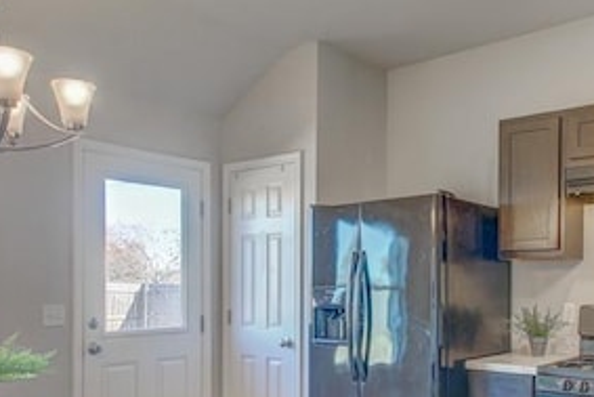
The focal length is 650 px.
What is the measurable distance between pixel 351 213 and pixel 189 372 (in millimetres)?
1636

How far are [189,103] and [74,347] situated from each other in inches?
67.8

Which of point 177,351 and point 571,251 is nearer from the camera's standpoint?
point 571,251

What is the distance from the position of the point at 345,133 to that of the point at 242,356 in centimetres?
163

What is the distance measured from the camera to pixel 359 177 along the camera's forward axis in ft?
14.3

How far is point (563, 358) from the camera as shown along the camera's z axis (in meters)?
3.31

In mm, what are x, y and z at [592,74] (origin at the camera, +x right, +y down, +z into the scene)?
(1682, -698, 3595)

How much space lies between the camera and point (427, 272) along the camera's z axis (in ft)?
10.8

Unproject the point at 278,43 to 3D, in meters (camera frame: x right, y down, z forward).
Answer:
(-0.09, -0.94, 4.19)

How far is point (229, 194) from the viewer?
15.1 ft

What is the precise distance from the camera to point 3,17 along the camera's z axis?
3577 millimetres

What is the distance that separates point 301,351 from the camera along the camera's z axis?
3.98 meters

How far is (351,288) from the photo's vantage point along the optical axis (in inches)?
142

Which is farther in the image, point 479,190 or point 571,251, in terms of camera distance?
point 479,190

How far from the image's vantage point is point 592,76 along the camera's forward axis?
359cm

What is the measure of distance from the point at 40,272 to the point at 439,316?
7.29 feet

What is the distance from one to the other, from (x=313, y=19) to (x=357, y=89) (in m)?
0.66

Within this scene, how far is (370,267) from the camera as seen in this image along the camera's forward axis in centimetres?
355

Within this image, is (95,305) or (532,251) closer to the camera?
(532,251)

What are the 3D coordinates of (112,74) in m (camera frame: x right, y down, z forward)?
(-1.06, -0.71, 4.13)

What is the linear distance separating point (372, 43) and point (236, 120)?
109cm
